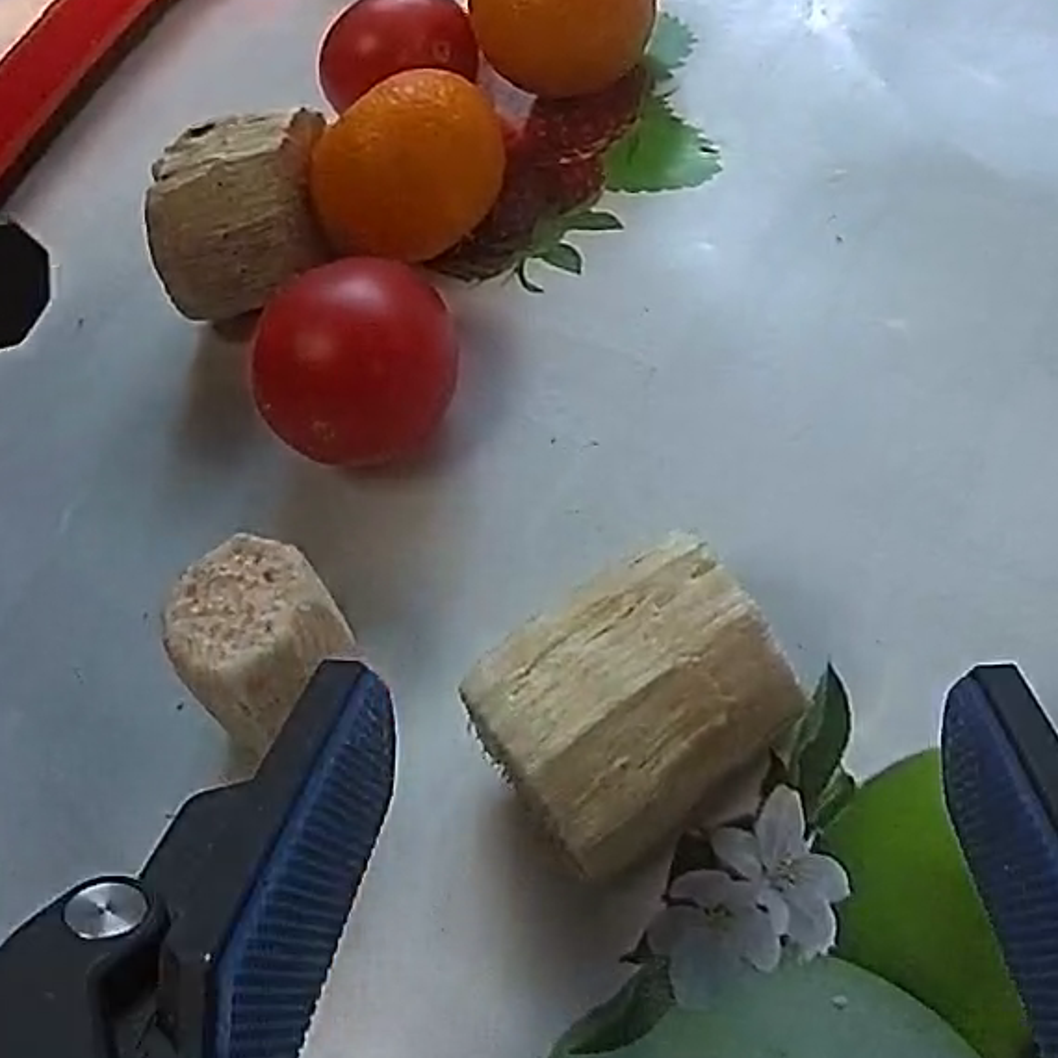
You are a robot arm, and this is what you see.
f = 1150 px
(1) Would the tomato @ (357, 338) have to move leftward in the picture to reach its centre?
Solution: no
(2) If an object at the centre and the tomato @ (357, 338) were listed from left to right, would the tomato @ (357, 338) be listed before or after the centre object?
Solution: before
